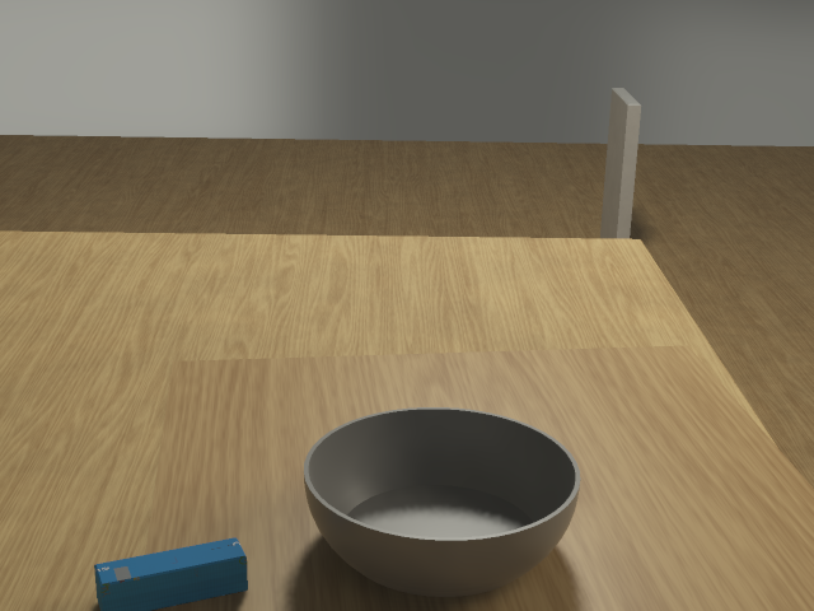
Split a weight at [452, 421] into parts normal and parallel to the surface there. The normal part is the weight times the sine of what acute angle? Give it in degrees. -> 5
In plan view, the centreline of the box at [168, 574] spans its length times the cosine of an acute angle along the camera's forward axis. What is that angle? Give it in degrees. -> 67
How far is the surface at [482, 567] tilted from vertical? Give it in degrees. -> 16
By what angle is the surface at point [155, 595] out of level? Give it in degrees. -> 90
